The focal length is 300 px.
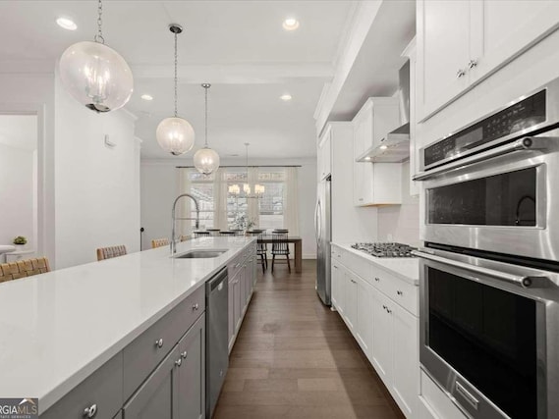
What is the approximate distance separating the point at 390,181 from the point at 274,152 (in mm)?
5493

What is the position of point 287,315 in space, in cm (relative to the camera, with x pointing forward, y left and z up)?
(370, -11, -132)

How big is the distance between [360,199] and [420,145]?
6.64 ft

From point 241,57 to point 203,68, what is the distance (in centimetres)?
51

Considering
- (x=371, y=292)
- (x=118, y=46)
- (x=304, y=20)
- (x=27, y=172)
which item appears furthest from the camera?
(x=27, y=172)

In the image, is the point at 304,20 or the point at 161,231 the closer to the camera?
the point at 304,20

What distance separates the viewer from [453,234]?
1152mm

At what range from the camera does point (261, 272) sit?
269 inches

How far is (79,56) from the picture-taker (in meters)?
1.87

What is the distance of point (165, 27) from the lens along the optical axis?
2.94m

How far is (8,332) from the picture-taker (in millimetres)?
854

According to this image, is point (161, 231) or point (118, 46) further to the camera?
point (161, 231)

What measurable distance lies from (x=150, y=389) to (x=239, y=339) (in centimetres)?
212

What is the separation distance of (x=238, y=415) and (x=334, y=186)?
276 cm

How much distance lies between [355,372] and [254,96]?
3827 mm

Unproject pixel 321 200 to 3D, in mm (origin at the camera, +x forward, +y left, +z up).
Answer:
(4359, -631, 131)

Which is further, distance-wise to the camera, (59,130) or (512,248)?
(59,130)

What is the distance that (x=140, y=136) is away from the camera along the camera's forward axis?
682 centimetres

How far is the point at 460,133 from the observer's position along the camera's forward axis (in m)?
1.08

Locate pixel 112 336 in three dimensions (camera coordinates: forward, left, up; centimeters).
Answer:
(79, 43, -33)

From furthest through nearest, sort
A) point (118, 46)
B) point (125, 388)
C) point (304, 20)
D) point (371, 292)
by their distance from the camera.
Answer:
point (118, 46), point (304, 20), point (371, 292), point (125, 388)

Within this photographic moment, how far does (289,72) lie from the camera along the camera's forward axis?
362 centimetres

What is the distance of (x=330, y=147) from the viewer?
3.99m
